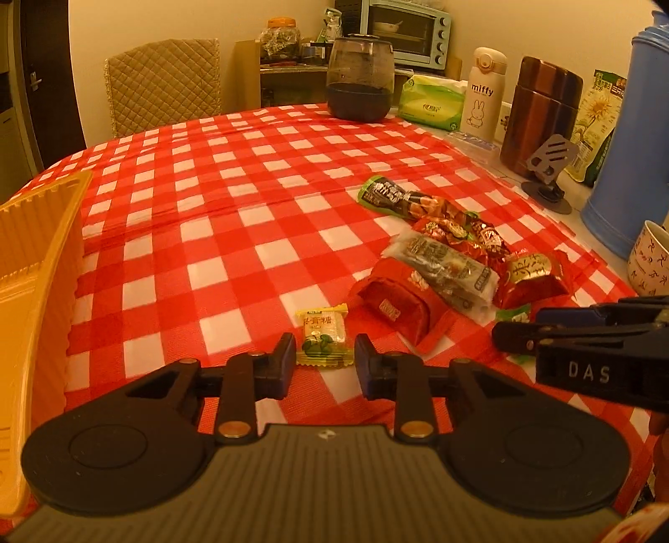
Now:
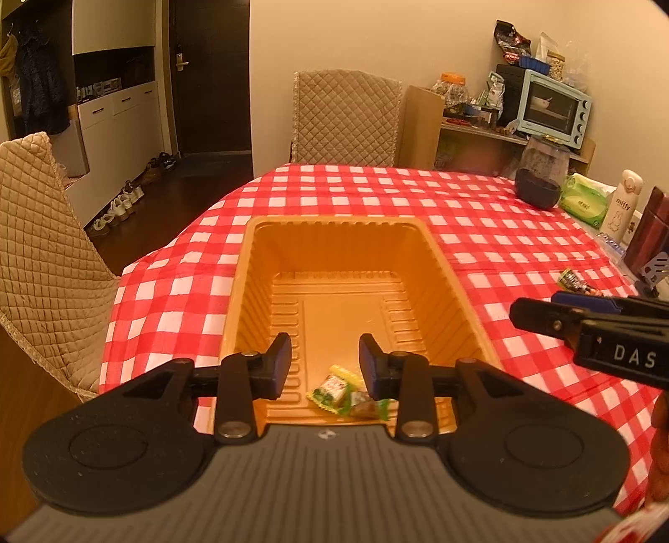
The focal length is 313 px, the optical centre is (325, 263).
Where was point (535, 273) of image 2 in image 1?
[316, 196]
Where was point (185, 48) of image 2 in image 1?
[36, 66]
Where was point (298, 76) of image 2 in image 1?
[107, 62]
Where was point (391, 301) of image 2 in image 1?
hidden
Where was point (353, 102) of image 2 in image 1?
[167, 73]
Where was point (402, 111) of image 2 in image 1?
[229, 71]
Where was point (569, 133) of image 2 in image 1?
[428, 54]
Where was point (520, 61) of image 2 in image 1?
out of view
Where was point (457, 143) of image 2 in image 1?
[302, 92]
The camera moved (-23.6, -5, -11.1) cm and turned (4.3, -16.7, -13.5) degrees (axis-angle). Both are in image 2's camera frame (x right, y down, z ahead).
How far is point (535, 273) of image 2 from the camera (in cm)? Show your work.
Match in image 1: (316, 196)
Lens distortion: too large to triangulate
Depth by eye ≈ 40.8 cm
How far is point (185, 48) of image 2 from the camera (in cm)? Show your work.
Match in image 1: (36, 66)
Lens distortion: too large to triangulate
Depth by eye ≈ 228.9 cm
